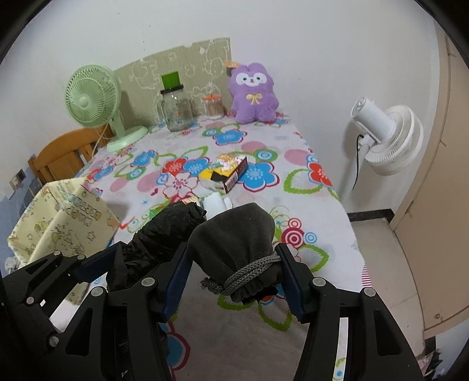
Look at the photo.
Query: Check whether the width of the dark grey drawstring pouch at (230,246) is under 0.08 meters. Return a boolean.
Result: True
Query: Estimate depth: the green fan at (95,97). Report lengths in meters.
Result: Around 0.334 meters.
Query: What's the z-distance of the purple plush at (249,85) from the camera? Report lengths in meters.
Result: About 0.438 meters.
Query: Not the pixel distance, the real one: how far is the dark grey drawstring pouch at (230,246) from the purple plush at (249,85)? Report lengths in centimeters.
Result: About 49.4 centimeters, straight-line.
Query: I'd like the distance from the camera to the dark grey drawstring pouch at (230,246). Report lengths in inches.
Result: 3.9 inches.
